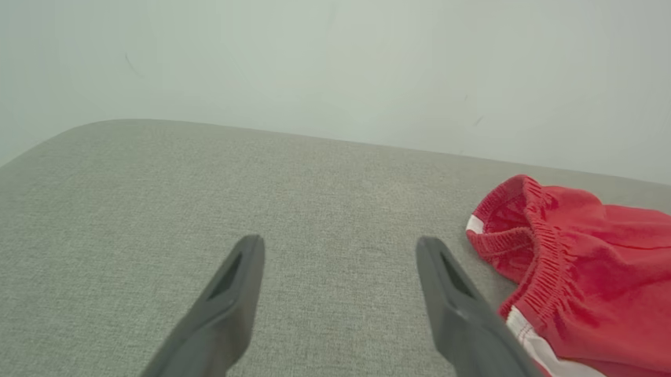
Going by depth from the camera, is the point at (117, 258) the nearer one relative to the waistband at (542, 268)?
no

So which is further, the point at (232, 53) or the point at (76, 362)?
The point at (232, 53) is farther.

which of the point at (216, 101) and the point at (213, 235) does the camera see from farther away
Farther: the point at (216, 101)

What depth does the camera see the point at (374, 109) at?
Estimated at 0.661m.

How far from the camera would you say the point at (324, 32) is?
Somewhere near 0.613m.

